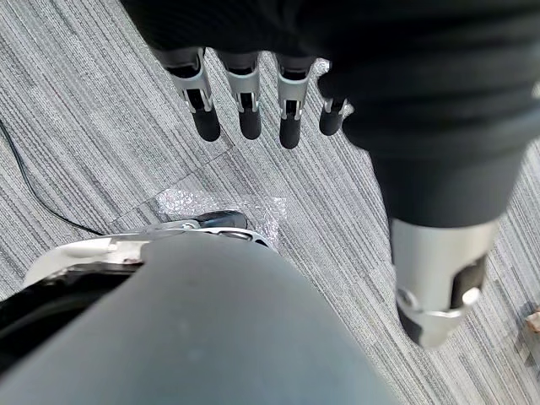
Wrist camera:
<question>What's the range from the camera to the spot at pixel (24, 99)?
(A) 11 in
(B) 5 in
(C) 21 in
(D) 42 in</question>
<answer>C</answer>
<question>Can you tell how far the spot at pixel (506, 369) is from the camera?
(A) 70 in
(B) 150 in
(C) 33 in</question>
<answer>C</answer>
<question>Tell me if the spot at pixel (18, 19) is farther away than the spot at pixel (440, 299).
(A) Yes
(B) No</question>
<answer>A</answer>
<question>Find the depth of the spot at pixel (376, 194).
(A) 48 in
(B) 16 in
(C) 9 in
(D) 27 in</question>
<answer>D</answer>
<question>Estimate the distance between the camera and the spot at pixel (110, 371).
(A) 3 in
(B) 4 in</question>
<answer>A</answer>
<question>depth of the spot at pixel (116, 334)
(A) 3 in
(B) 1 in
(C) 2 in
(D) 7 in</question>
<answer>A</answer>
